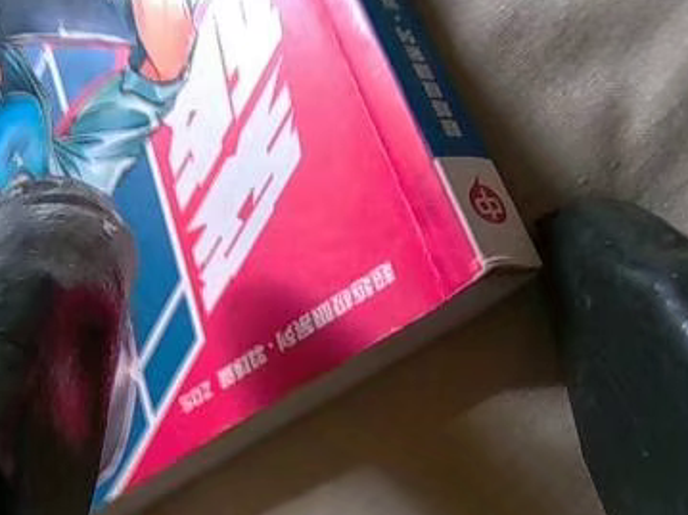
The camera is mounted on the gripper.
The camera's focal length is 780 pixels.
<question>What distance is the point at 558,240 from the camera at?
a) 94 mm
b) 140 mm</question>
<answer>a</answer>
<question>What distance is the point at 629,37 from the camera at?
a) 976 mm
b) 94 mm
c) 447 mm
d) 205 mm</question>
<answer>b</answer>
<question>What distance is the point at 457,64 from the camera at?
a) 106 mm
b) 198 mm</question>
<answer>a</answer>
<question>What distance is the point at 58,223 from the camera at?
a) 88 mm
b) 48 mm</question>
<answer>a</answer>
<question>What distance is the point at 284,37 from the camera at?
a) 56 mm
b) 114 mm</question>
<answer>b</answer>
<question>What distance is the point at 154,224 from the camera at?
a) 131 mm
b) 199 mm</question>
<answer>a</answer>
